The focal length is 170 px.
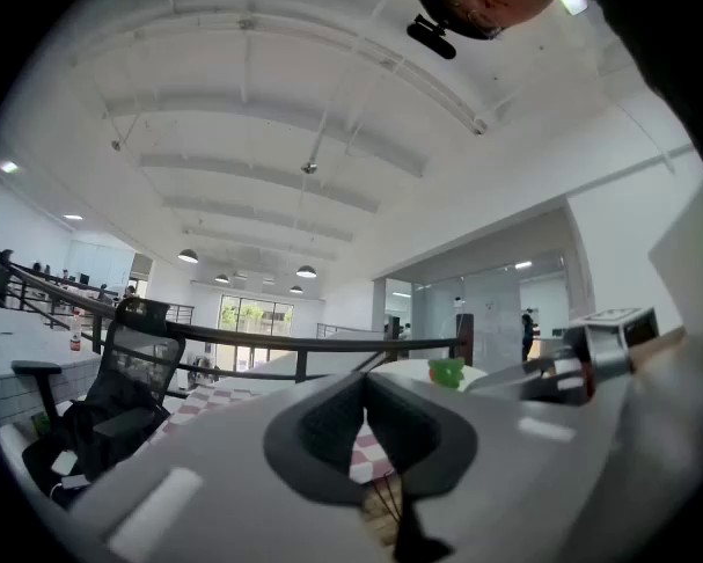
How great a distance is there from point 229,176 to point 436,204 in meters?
3.765

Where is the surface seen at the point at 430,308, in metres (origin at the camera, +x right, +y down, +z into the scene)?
(2.184, 0.752, 4.550)

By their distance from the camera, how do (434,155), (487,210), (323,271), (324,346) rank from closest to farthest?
1. (324,346)
2. (487,210)
3. (434,155)
4. (323,271)

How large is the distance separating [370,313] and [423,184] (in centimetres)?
286.2

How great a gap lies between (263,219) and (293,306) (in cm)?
306.8

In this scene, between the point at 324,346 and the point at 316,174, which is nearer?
the point at 324,346

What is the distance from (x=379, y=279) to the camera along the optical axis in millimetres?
4216

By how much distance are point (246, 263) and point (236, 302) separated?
138.2cm

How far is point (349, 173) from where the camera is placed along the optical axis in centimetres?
291.4

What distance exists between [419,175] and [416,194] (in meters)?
0.314

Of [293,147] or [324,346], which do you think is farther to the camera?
[293,147]

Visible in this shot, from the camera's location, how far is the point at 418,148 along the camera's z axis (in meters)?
2.227

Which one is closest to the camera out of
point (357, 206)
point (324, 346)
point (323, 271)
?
point (324, 346)

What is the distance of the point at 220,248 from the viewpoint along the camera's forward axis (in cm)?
502.8

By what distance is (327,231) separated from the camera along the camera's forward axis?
463.3 cm

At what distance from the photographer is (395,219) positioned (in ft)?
10.263

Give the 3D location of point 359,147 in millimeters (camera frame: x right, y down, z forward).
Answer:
(99, -1887, 2128)

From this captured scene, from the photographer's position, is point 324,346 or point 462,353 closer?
point 324,346

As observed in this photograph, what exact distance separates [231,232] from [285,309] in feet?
9.880

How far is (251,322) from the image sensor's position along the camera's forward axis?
531.6 cm

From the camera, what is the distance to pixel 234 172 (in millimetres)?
2653

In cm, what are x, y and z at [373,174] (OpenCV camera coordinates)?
(38.3, -193.9, 287.1)

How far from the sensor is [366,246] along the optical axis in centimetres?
414.9
